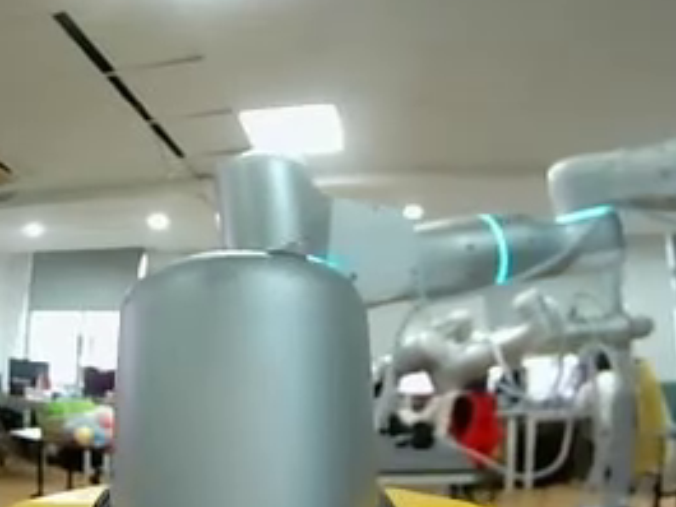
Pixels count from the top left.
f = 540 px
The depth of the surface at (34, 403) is 423 cm.
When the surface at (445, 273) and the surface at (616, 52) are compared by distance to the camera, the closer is the surface at (445, 273).
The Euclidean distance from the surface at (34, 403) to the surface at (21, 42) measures 340 cm.
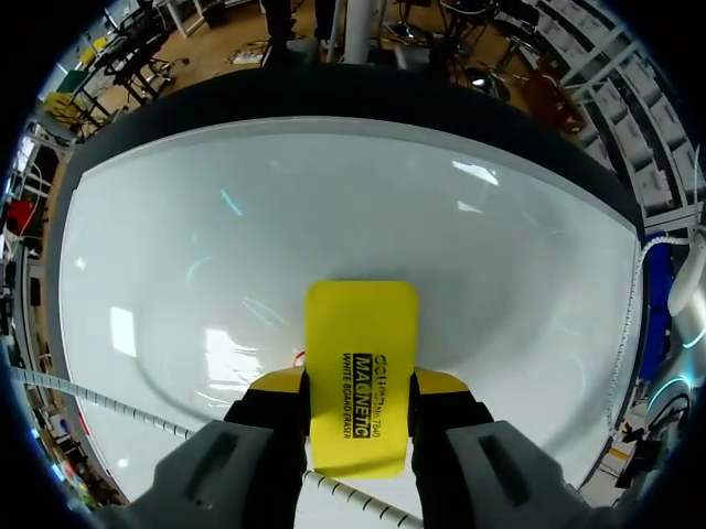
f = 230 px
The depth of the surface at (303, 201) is 13 cm.
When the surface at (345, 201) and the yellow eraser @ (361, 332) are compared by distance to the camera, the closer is the yellow eraser @ (361, 332).
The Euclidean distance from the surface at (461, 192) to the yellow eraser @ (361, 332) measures 11 cm.
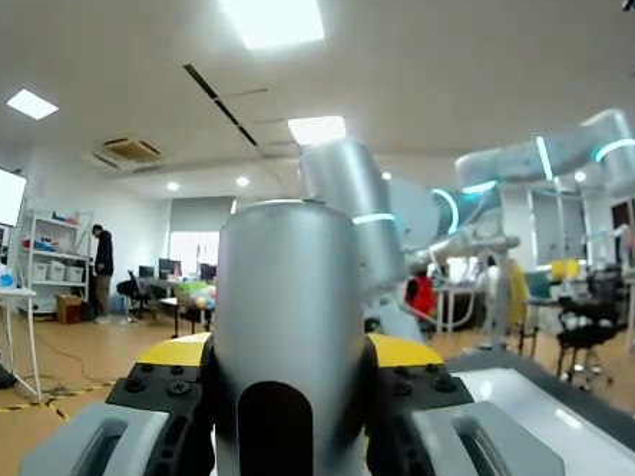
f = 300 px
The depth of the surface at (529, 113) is 268 cm.
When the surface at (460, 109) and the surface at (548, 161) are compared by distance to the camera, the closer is the surface at (548, 161).
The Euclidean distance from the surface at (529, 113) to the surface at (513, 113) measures 23 cm.
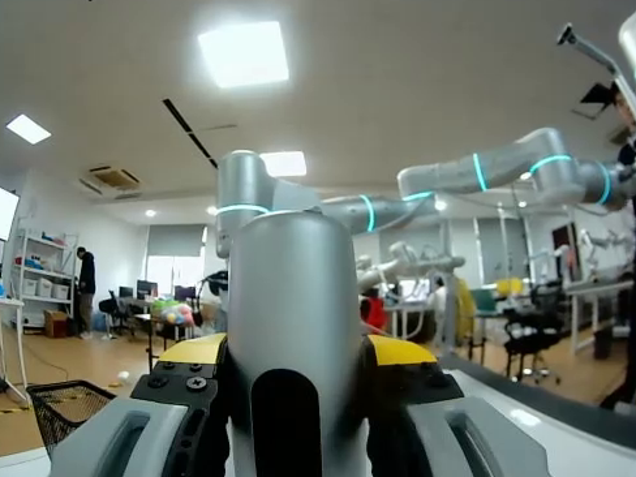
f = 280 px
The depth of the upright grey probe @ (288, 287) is 9 cm.
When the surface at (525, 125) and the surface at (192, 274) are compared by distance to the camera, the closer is the surface at (525, 125).
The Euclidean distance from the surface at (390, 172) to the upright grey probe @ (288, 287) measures 394 cm.
